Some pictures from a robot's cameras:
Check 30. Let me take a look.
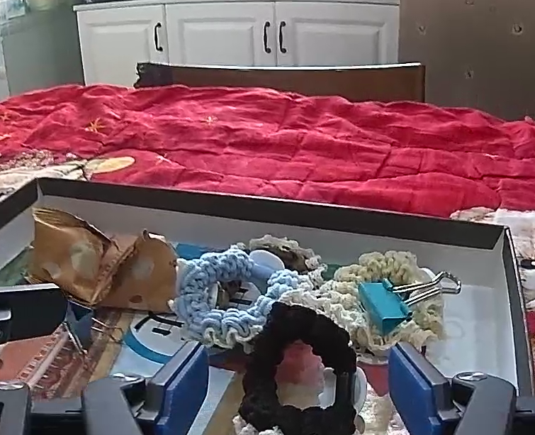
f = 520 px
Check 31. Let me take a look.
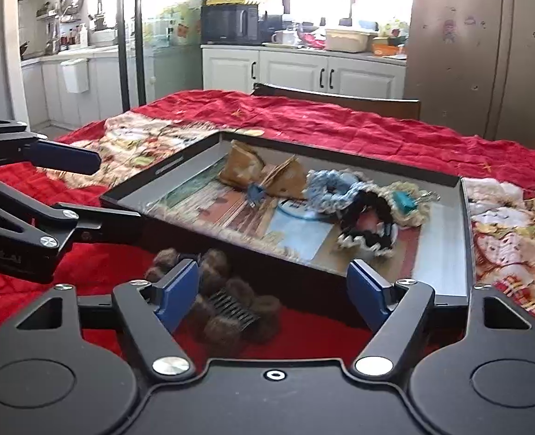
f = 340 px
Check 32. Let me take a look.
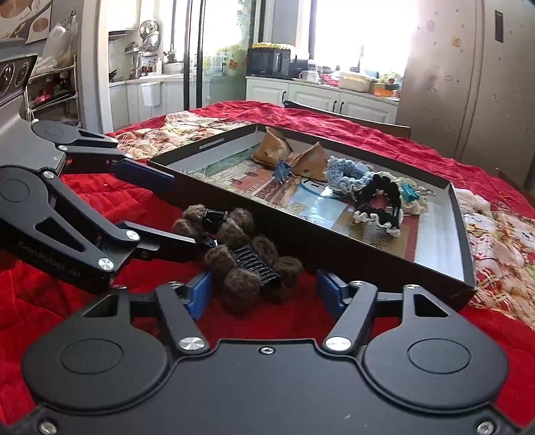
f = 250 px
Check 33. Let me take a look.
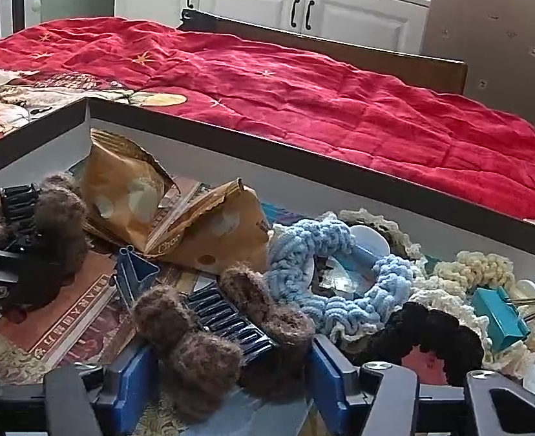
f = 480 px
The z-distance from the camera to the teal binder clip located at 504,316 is 17.5 cm.
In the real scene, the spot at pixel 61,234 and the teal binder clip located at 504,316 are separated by 18.1 cm, point to point.
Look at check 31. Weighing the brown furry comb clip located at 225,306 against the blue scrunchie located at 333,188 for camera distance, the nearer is the brown furry comb clip.
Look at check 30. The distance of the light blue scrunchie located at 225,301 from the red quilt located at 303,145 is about 25.5 cm.
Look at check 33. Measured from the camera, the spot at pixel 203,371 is 11.9 cm away.
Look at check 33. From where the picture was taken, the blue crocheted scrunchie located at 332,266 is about 19.3 cm away.
